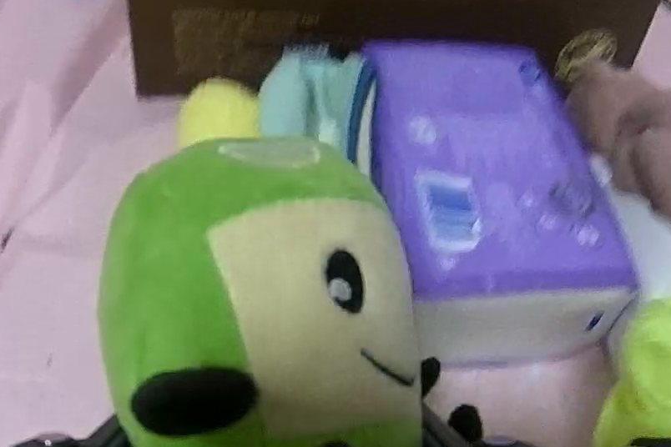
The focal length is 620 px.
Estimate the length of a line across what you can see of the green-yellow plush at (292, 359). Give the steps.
Physical span ≈ 6.2 cm
Edges: (105, 366), (418, 355)
Apparent span = √((418 − 105)² + (366 − 355)²) = 313 px
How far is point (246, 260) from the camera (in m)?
0.111
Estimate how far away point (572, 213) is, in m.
0.235
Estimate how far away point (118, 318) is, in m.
0.117
